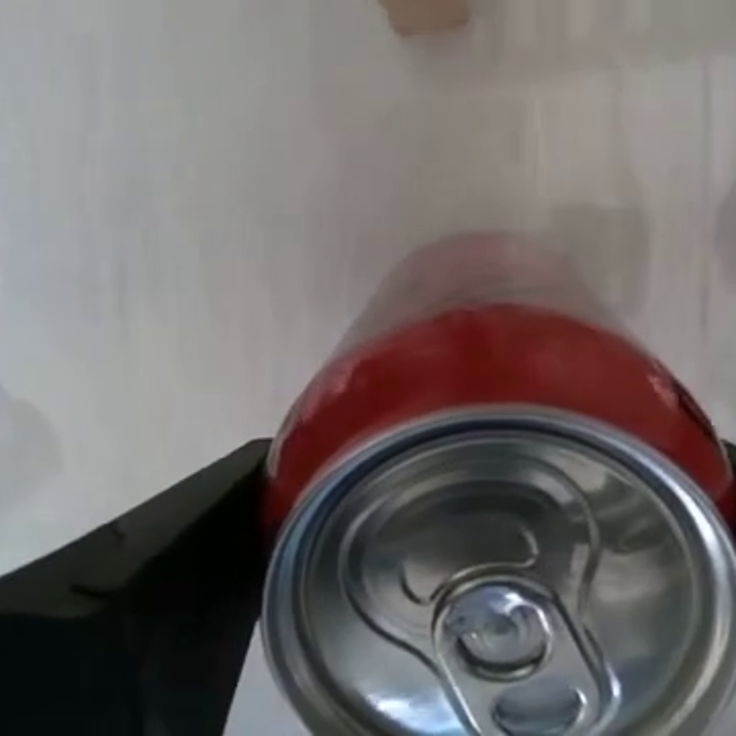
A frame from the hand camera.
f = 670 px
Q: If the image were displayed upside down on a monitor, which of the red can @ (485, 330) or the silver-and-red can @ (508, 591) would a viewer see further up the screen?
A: The silver-and-red can.
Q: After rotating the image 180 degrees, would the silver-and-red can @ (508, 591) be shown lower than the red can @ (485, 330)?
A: No.
